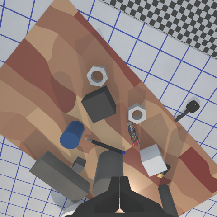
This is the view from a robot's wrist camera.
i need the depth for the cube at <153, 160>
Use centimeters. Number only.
31.8
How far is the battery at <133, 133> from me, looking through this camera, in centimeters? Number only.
32.8
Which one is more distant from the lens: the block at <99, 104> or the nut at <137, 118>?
nut
